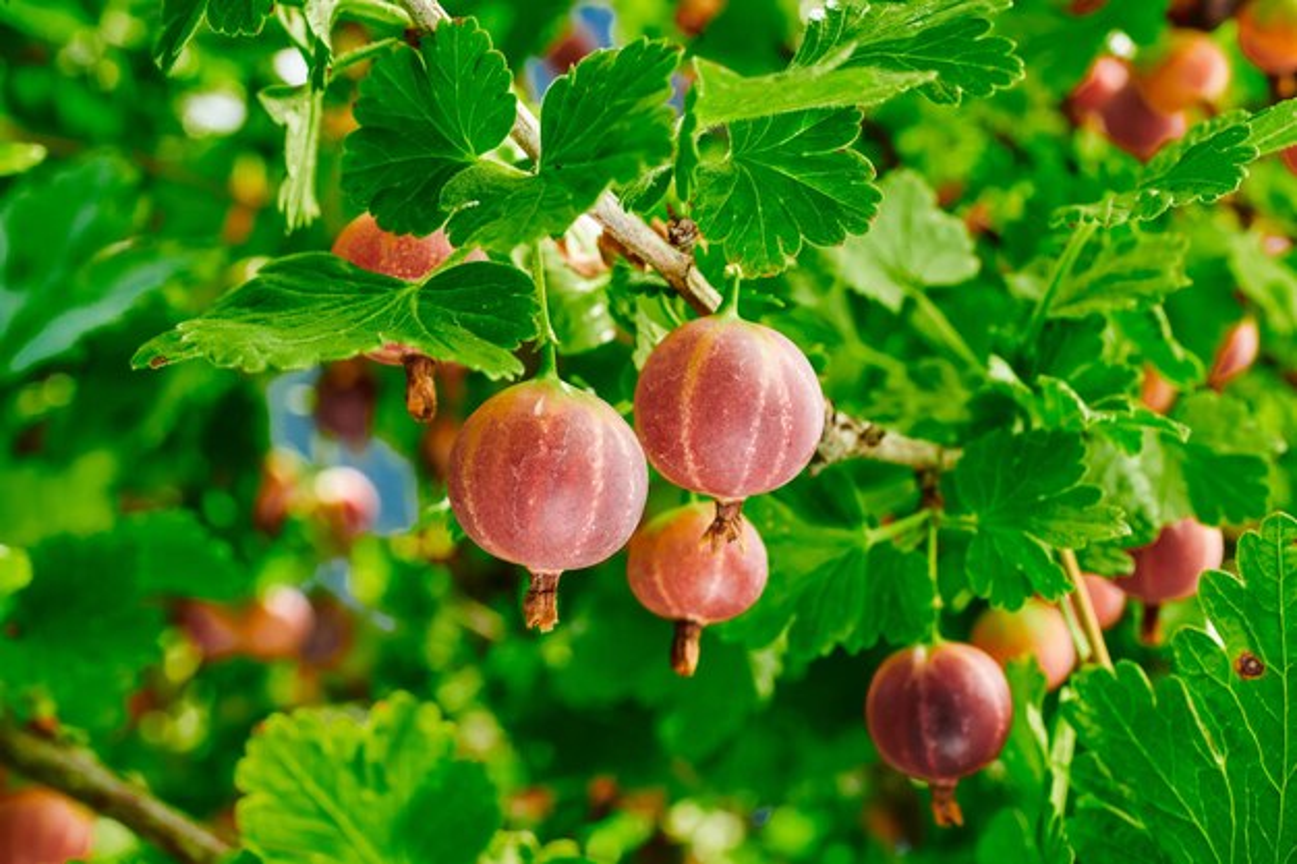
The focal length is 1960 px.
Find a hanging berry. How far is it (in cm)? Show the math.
Pixel: (728, 411)
Edges: (713, 315), (738, 535)
Size in the image = √((738 - 713)² + (535 - 315)²) = 221 px
Actual size ≈ 2.3 cm
Depth = focal length · actual size / size in the image = 1960 · 2.3 / 221 = 20.4 cm
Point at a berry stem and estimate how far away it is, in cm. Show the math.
Pixel: (545, 324)
Edges: (537, 241), (552, 378)
Size in the image = √((552 - 537)² + (378 - 241)²) = 138 px
Actual size ≈ 1.4 cm
Depth = focal length · actual size / size in the image = 1960 · 1.4 / 138 = 19.9 cm
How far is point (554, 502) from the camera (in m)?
0.195
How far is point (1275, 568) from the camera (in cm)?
22.2
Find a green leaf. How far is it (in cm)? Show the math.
Pixel: (359, 315)
Edges: (131, 361), (533, 307)
Size in the image = √((533 - 131)² + (361 - 307)²) = 406 px
Actual size ≈ 4.1 cm
Depth = focal length · actual size / size in the image = 1960 · 4.1 / 406 = 19.8 cm
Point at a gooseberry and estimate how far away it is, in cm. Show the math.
Pixel: (548, 483)
Edges: (537, 380), (552, 628)
Size in the image = √((552 - 537)² + (628 - 380)²) = 248 px
Actual size ≈ 2.5 cm
Depth = focal length · actual size / size in the image = 1960 · 2.5 / 248 = 19.8 cm
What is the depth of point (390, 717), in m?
0.268
